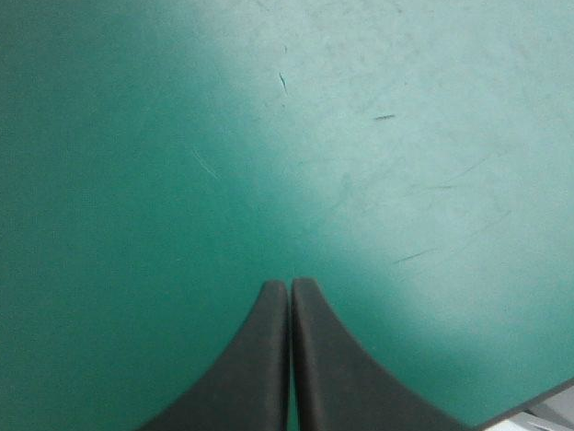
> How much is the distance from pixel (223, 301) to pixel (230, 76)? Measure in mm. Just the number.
103
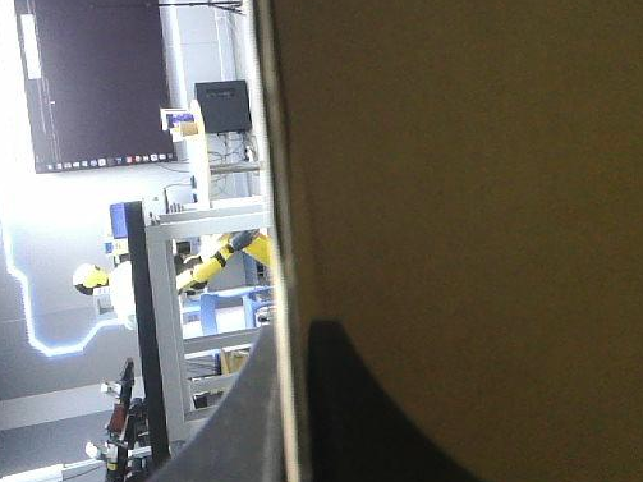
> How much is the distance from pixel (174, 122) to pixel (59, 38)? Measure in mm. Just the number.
2192
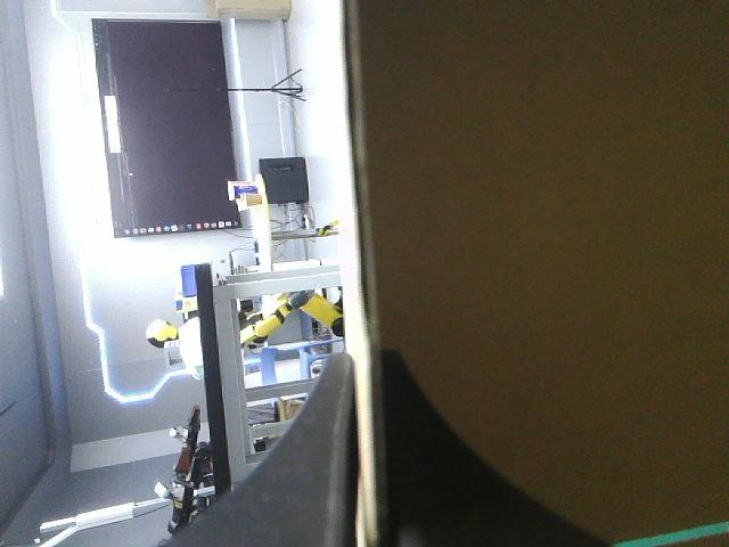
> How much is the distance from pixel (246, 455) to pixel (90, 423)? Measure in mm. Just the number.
3936
